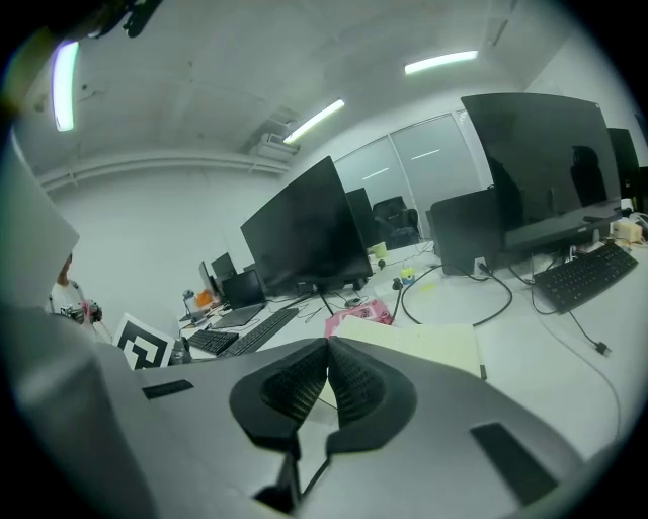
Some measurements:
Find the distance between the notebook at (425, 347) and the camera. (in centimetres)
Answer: It's roughly 23.1 cm from the lens.
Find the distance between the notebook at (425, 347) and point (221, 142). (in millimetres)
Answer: I get 4063 mm.
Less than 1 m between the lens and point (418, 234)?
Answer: no
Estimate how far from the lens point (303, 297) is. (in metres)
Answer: Maybe 0.753 m.
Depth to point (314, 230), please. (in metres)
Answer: 0.504 m, roughly.
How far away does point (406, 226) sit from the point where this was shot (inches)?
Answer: Its depth is about 54.4 in.
